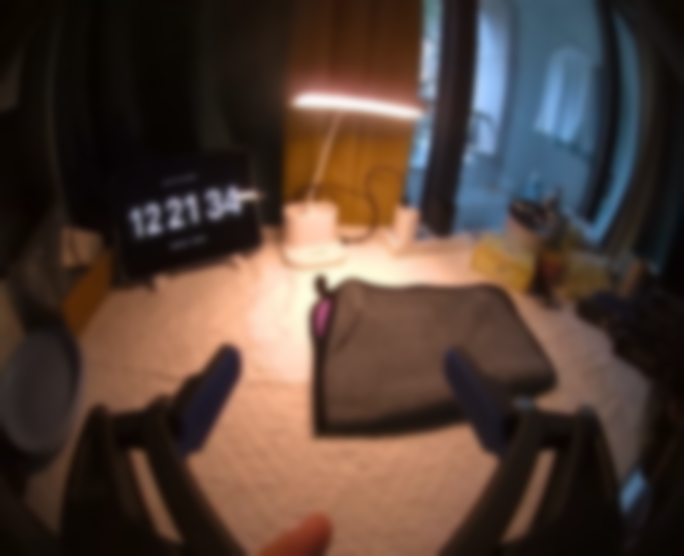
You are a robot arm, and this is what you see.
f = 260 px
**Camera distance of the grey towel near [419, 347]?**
284 mm.

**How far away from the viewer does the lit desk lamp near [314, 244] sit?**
441 mm.

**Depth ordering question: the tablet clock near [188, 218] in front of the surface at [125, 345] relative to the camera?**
No.

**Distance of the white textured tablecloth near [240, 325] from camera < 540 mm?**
Yes.

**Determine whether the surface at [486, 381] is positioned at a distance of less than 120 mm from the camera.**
Yes.

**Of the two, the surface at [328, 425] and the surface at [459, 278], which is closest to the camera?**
The surface at [328, 425].

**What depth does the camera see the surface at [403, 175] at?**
445 mm.

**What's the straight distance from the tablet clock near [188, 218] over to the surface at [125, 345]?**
218 mm.

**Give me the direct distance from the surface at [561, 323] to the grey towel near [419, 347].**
284 mm.

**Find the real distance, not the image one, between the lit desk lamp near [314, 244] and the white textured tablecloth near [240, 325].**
196 mm.

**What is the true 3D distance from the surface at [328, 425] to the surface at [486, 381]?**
168 mm.

